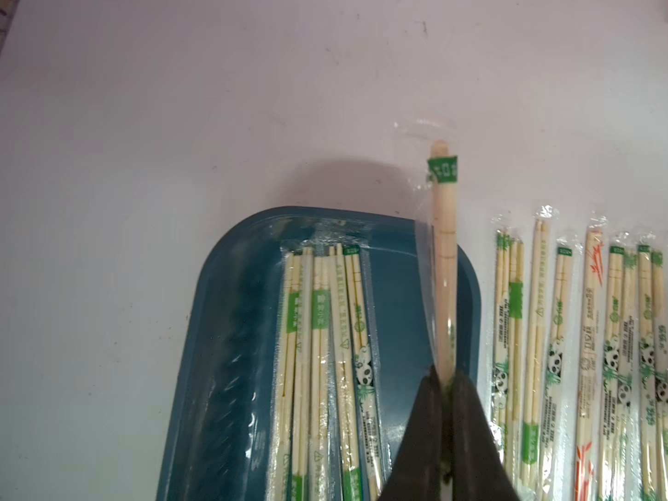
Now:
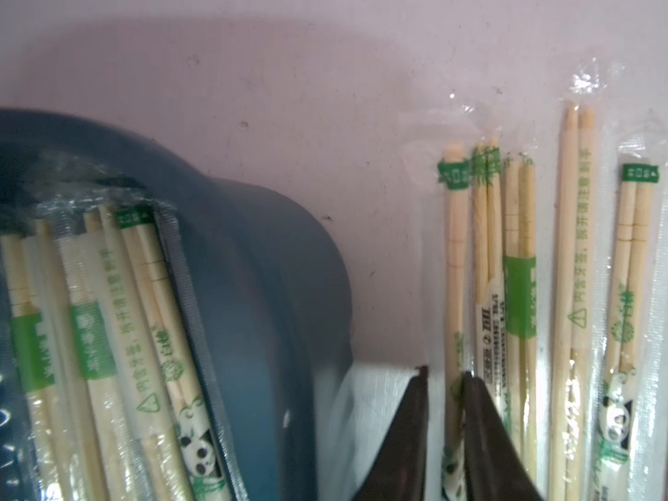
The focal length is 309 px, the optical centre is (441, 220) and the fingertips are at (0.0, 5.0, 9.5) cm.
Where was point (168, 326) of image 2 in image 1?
[360, 304]
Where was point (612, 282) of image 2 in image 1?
[553, 297]
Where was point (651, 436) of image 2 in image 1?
[570, 371]
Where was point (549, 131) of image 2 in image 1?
[529, 230]
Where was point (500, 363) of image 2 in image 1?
[506, 332]
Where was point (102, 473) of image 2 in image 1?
[311, 381]
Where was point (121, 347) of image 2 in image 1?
[337, 313]
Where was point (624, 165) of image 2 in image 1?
[558, 247]
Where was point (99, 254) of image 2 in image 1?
[334, 266]
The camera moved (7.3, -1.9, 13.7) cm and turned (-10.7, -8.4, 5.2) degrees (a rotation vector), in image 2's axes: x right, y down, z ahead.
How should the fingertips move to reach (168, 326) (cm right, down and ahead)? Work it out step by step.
In image 1: (360, 304)
Lens distortion: small
Corrected for the turn = (360, 304) rotated by (10.7, 8.4, -5.2) degrees = (414, 248)
Parallax in x = 414 - 168 = 246 px
Pixels from centre = 414 - 441 = -27 px
Depth = (focal length · move right - pixels from centre · move ahead) / parallax = (309 · 7.3 - (-27) · 13.7) / 246 = (2255.7 - (-369.9)) / 246 = 2625.6 / 246 = 10.7 cm
Right of the camera ≈ -9.5 cm
Down from the camera ≈ 3.4 cm
Offset = (right, down, depth) - fingertips = (-9.5, 3.4, 10.7) - (0.0, 5.0, 9.5) = (-9.5, -1.6, 1.2) cm
If I closed now, would that point be between the fingertips? no
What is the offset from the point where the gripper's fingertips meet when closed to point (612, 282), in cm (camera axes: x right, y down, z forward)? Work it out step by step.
In image 1: (553, 297)
Lens distortion: small, but non-square pixels can throw off triangulation
Depth ≈ 11.2 cm
Right of the camera = (x - centre x) · depth / focal length = (612 - 441) · 11.2 / 309 = 6.2 cm
Down from the camera = (y - centre y) · depth / focal length = (282 - 220) · 11.2 / 309 = 2.2 cm
Offset = (right, down, depth) - fingertips = (6.2, 2.2, 11.2) - (0.0, 5.0, 9.5) = (6.2, -2.8, 1.7) cm
If I closed now, would that point be between the fingertips? no
